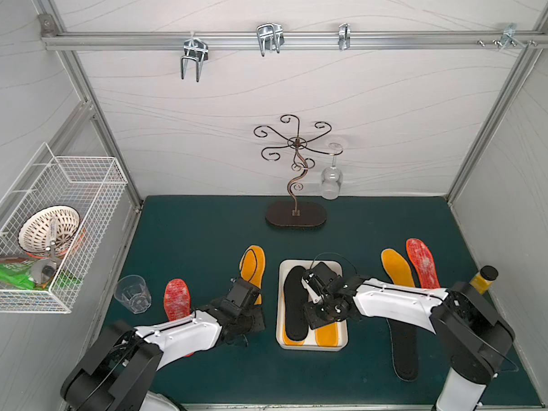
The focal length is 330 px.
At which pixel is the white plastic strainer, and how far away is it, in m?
(50, 230), 0.653 m
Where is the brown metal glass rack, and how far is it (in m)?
(281, 215), 1.176 m
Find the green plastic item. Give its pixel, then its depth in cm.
(20, 272), 56.2 cm
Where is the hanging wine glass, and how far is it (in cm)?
(332, 179), 99.6 cm
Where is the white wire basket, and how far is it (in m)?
(36, 249), 0.656 m
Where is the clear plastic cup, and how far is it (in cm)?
(132, 290), 95.7 cm
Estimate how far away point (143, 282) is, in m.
0.917
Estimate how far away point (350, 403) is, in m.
0.809
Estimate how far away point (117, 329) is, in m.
0.484
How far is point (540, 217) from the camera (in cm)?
85.5
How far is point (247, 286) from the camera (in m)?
0.722
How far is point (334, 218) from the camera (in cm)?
118.3
